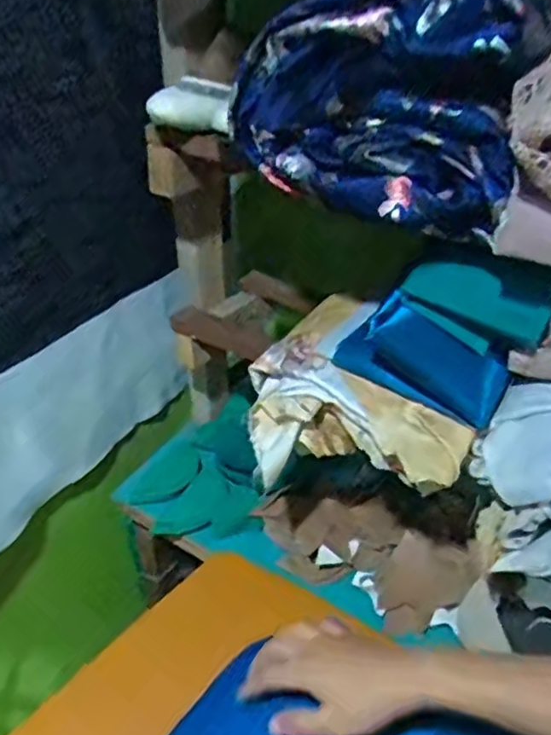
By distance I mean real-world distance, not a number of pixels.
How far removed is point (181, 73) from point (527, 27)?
40.6cm

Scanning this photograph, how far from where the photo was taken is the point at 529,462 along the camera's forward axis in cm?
57.5

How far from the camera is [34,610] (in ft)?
3.40

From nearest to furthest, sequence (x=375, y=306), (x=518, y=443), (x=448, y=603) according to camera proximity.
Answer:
(x=518, y=443) → (x=375, y=306) → (x=448, y=603)

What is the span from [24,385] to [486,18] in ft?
2.16

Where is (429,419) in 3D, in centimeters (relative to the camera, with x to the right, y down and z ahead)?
(15.2, 5.2, 62.8)

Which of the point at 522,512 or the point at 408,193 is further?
the point at 522,512

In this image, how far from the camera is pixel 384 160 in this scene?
53.8cm

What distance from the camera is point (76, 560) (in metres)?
1.08

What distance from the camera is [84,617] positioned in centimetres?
109.0

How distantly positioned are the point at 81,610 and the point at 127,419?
0.36 metres

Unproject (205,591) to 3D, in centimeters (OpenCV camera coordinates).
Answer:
(-7.9, 25.3, 72.2)

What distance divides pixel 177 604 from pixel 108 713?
5.33 inches

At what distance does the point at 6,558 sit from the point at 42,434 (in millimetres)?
275

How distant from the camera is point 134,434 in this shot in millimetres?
1107

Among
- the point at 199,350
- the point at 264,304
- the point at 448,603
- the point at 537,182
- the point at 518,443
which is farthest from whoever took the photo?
the point at 264,304

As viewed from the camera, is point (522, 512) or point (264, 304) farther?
point (264, 304)

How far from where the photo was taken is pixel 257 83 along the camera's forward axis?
567 mm

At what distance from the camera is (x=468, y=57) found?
1.654 ft

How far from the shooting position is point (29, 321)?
0.75 metres

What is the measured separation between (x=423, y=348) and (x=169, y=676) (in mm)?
464

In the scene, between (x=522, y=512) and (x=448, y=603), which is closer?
(x=522, y=512)

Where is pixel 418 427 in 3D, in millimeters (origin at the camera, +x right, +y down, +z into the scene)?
(141, 59, 628)
